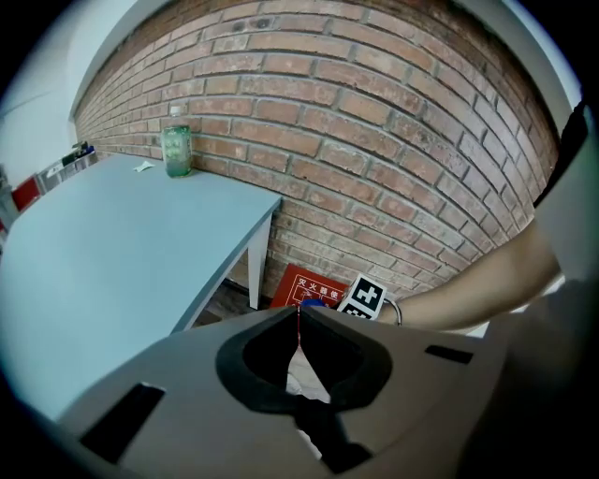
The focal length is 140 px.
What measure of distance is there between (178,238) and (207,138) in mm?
343

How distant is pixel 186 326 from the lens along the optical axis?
135 millimetres

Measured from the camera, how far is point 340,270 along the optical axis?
20.91 inches

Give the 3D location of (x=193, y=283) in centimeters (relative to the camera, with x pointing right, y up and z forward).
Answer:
(-14.2, -6.1, 15.7)

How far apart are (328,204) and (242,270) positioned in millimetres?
570

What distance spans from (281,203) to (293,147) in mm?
163

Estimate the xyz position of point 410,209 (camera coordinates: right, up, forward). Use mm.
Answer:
(301, 80, 326)

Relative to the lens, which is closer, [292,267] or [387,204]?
[387,204]

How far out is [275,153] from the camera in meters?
0.333

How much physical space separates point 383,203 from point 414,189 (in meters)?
0.090

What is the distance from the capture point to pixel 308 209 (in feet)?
1.336

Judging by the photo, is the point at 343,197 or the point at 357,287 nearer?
the point at 357,287

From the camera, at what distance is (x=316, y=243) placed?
0.478 metres

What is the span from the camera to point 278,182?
1.247 ft

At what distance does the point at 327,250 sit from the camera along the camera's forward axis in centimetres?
48.4

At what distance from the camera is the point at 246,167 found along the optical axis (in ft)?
1.222

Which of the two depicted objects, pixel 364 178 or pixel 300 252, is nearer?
pixel 364 178
